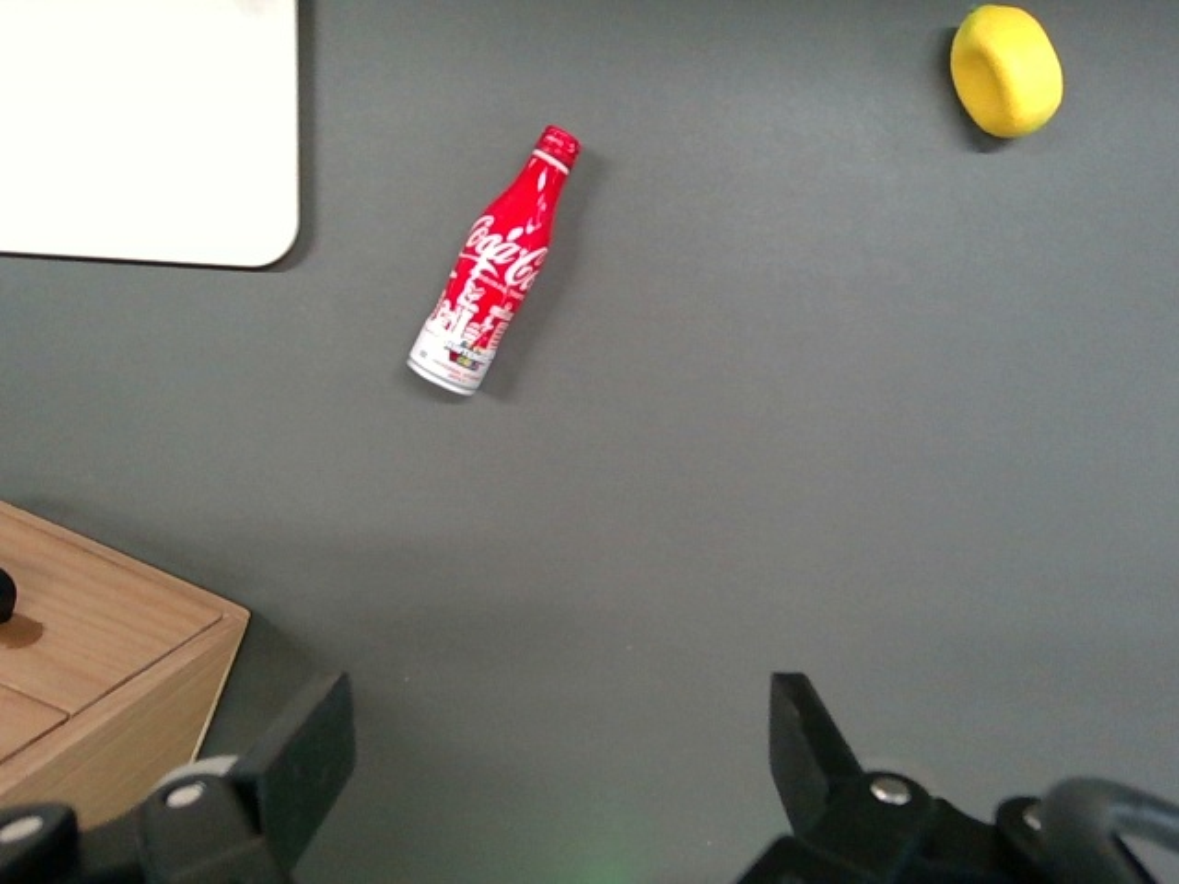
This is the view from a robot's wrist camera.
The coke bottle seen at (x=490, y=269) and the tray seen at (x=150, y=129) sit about 27.7 cm from each other.
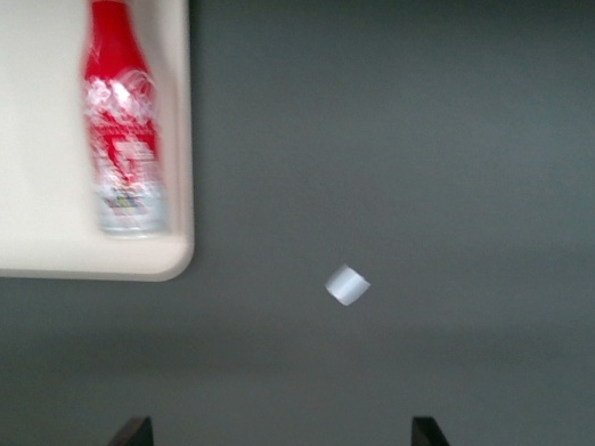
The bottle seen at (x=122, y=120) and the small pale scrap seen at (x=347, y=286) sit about 22.4 cm from each other.
